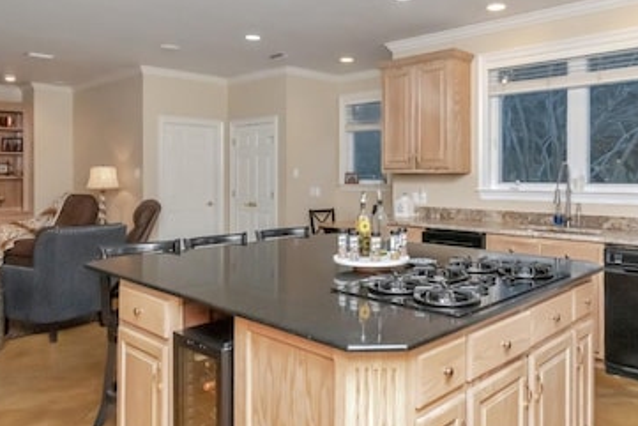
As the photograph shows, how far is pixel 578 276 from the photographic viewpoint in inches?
86.3

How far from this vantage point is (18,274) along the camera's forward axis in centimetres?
464

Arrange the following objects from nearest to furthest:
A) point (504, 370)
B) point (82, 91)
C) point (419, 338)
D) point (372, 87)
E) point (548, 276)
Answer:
point (419, 338) < point (504, 370) < point (548, 276) < point (372, 87) < point (82, 91)

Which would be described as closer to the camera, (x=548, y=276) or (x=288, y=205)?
(x=548, y=276)

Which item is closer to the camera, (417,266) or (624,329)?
(417,266)

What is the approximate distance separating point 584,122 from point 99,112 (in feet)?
20.5

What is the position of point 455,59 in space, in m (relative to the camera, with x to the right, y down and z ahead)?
(1.18, -1.32, 4.82)

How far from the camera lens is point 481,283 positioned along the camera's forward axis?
2039 mm

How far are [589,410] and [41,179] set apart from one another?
8096 mm

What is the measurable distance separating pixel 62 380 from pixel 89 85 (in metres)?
5.51

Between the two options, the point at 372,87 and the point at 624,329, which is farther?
the point at 372,87

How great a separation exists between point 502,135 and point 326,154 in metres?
2.73

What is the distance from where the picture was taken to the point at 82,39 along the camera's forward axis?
5.75 meters

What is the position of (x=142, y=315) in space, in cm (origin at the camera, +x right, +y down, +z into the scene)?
(-68, 40, 227)

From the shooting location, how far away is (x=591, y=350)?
2396 mm

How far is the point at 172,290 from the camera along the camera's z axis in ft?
6.60

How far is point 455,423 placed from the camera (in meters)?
1.58

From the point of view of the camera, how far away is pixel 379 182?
6.66m

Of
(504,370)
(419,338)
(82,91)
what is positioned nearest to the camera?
(419,338)

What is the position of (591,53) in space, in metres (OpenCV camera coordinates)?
(2.11, -1.23, 4.22)

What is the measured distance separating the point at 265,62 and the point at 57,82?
344 cm

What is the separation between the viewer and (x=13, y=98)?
28.8ft

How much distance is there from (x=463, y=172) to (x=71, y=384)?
3419 millimetres
